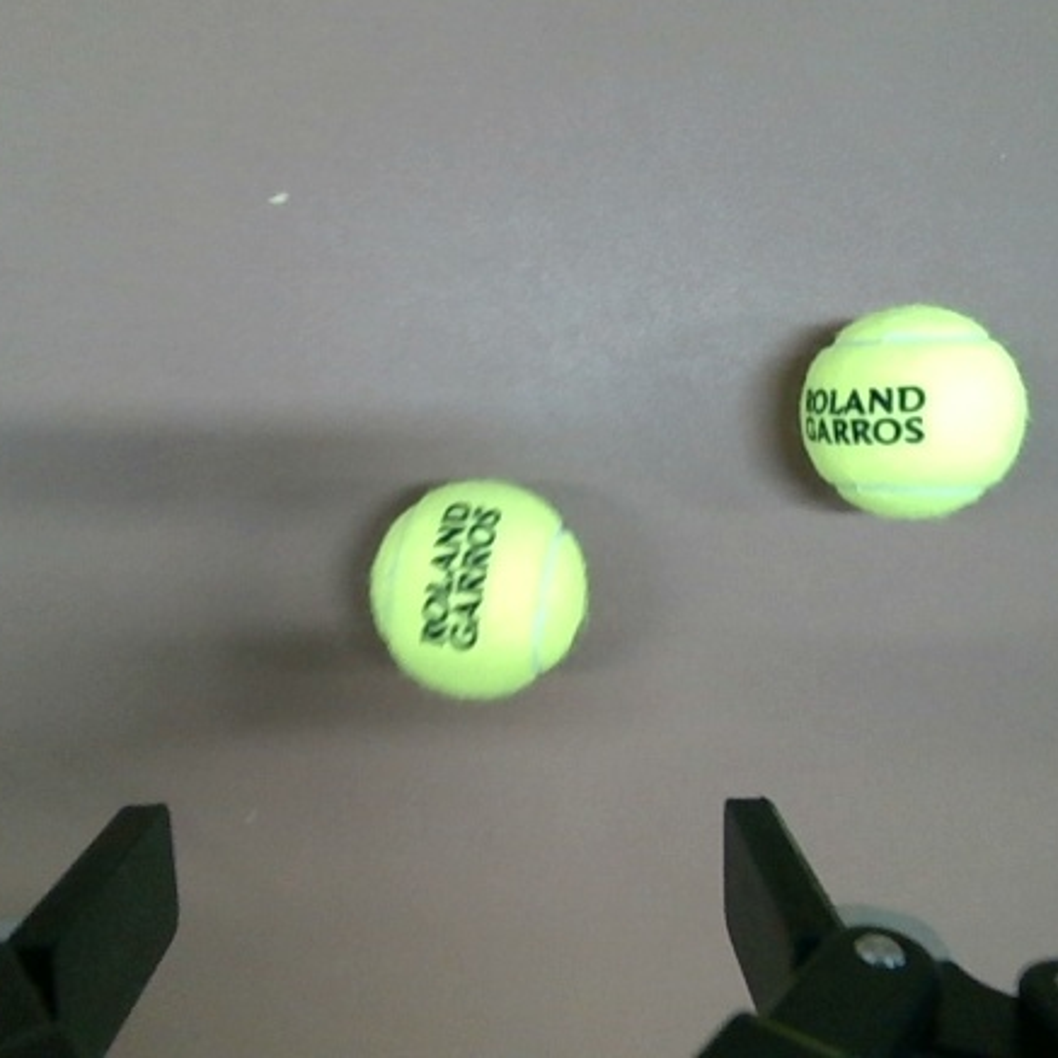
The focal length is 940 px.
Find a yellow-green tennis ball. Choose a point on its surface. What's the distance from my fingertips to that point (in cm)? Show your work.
Where the fingertips would meet: pixel (449, 821), depth ≈ 16.4 cm
Yellow-green tennis ball: pixel (911, 398), depth ≈ 27.7 cm
Ahead = object depth - fingertip depth = 27.7 - 16.4 = 11.3 cm
Right of the fingertips ≈ 12.9 cm
Down from the fingertips ≈ -8.4 cm
Distance = √(ahead² + right² + down²) = √(11.3² + 12.9² + (-8.4)²) = 19.1 cm
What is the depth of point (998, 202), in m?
0.332
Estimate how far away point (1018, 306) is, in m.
0.336
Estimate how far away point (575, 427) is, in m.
0.329
